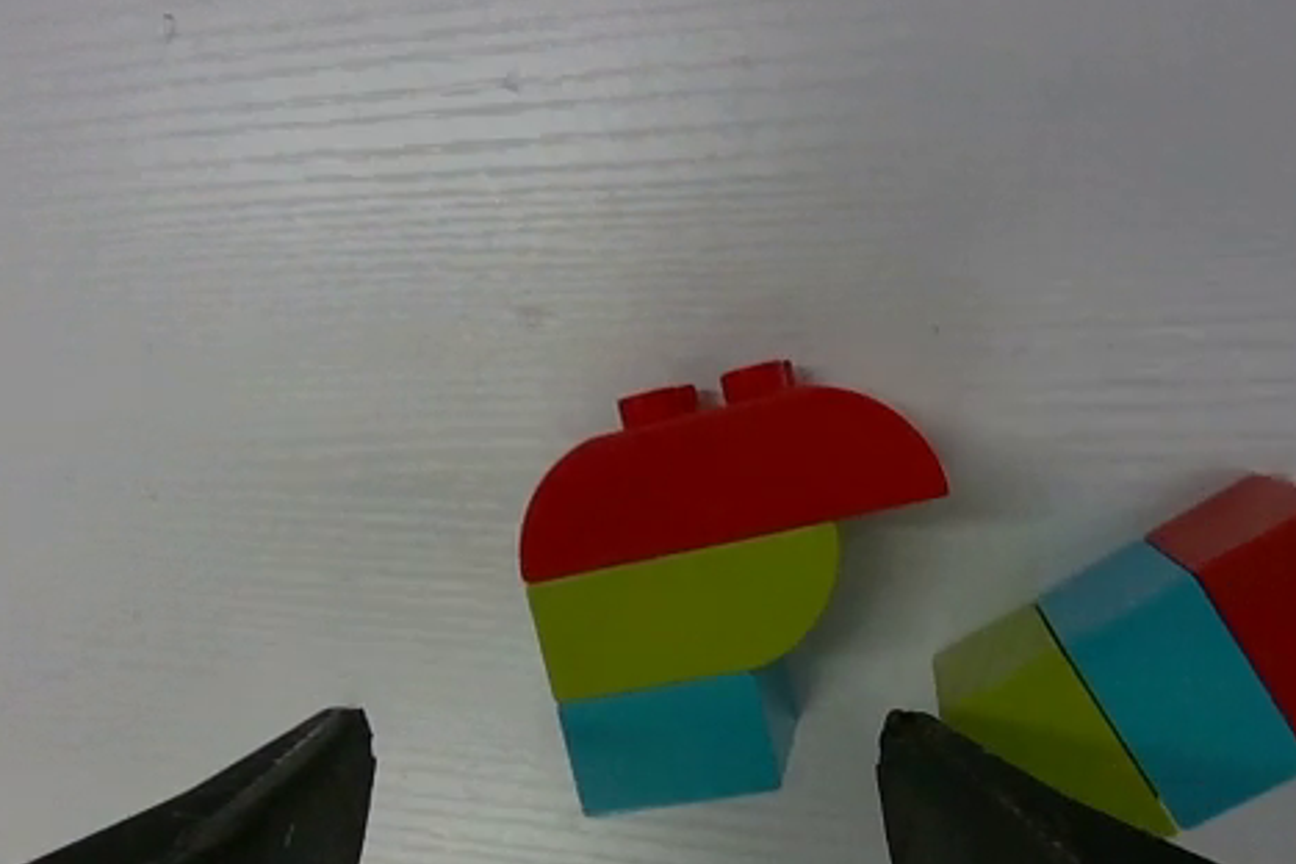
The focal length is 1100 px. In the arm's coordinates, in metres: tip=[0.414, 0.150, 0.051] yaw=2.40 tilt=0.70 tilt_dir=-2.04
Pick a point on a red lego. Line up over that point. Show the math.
Red lego: at (1283, 552)
Where the gripper would land: (643, 703)
Error right in the picture: about 0.085 m
Error up in the picture: about 0.025 m
Picture right, in the arm's axes = (cos(yaw), sin(yaw)) = (cos(2.40), sin(2.40)) = (-0.737, 0.675)
Picture up, in the arm's axes = (-sin(yaw), cos(yaw)) = (-0.675, -0.737)
Move = error right * picture right + error up * picture up = 0.085 * (-0.737, 0.675) + 0.025 * (-0.675, -0.737) = (-0.080, 0.039) m
Target = tip + move = (0.414, 0.150) + (-0.080, 0.039) = (0.334, 0.189) m
Length of the move = sqrt((-0.080)^2 + 0.039^2) = 0.089 m
Lined up to begin with (within 0.02 m)? 0.089 >= 0.02, so no
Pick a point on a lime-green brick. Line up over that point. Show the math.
Lime-green brick: at (1012, 696)
Where the gripper would land: (643, 703)
Error right in the picture: about 0.053 m
Error up in the picture: about 0.004 m
Picture right, in the arm's axes = (cos(yaw), sin(yaw)) = (cos(2.40), sin(2.40)) = (-0.737, 0.675)
Picture up, in the arm's axes = (-sin(yaw), cos(yaw)) = (-0.675, -0.737)
Move = error right * picture right + error up * picture up = 0.053 * (-0.737, 0.675) + 0.004 * (-0.675, -0.737) = (-0.042, 0.033) m
Target = tip + move = (0.414, 0.150) + (-0.042, 0.033) = (0.372, 0.183) m
Length of the move = sqrt((-0.042)^2 + 0.033^2) = 0.053 m
Lined up to begin with (within 0.02 m)? 0.053 >= 0.02, so no
